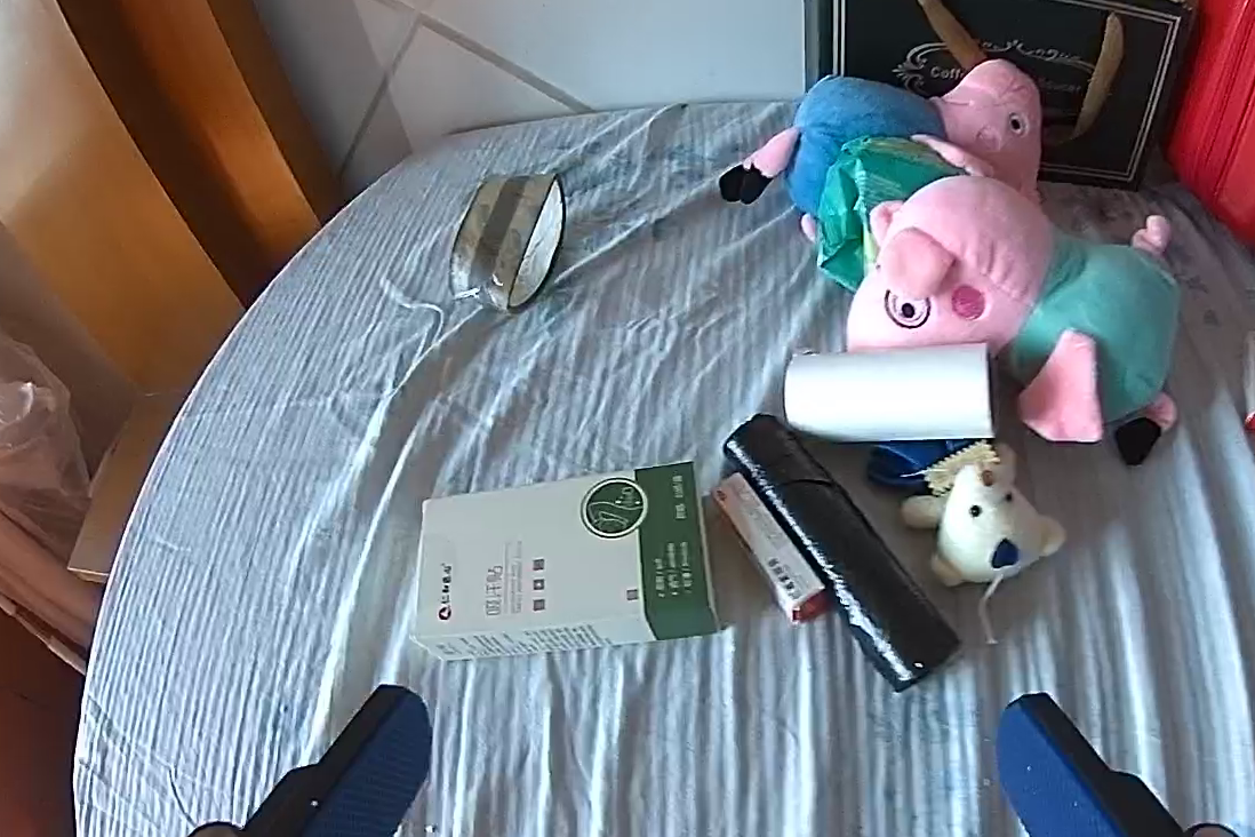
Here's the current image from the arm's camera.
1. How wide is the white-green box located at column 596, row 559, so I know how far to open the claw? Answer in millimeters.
79 mm.
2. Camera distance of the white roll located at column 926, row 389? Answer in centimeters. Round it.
31 cm.
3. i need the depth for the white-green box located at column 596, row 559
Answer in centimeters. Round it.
31 cm.
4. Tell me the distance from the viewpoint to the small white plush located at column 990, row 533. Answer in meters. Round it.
0.30 m.
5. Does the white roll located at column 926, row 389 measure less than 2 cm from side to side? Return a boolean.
False
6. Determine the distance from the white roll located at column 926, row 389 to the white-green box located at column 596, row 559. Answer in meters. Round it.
0.17 m.
